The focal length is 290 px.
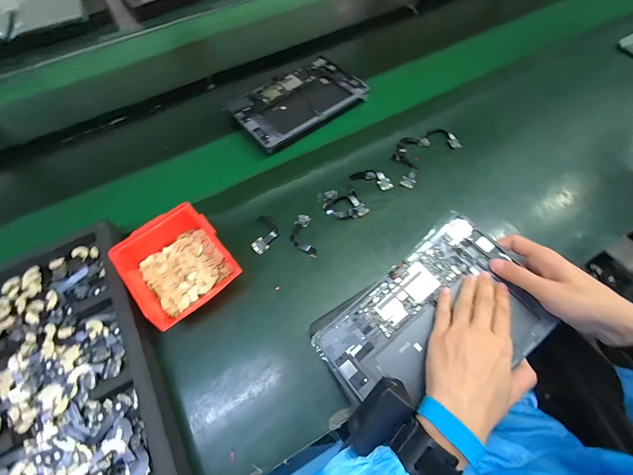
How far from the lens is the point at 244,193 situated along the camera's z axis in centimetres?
50.7

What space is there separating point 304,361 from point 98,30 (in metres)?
1.142

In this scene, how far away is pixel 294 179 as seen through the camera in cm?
52.3

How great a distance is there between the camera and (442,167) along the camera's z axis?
1.696ft

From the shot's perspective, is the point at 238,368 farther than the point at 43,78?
No

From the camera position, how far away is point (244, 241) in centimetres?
45.3

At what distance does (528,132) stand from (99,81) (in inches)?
53.14

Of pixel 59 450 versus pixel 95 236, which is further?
pixel 95 236

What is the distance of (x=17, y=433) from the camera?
332 mm

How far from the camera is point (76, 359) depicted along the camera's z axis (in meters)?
0.371

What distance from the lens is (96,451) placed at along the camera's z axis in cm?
32.6

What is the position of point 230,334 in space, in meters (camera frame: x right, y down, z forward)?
(-0.117, 0.132, 0.399)

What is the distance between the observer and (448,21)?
1257 mm

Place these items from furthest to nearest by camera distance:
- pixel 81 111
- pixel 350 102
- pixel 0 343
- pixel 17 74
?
pixel 81 111 > pixel 17 74 > pixel 350 102 > pixel 0 343

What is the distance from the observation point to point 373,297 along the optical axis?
1.225 feet

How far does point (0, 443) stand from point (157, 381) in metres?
0.177

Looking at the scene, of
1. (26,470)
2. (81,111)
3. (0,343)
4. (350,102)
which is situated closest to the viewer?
(26,470)

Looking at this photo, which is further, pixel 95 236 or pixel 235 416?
pixel 95 236

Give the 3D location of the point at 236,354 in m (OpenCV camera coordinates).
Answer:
(-0.106, 0.155, 0.388)

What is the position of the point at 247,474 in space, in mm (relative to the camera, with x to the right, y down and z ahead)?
(-77, 263, 325)

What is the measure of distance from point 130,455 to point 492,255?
0.484 m

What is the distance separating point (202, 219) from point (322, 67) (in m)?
0.449

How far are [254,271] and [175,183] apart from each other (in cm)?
30.3
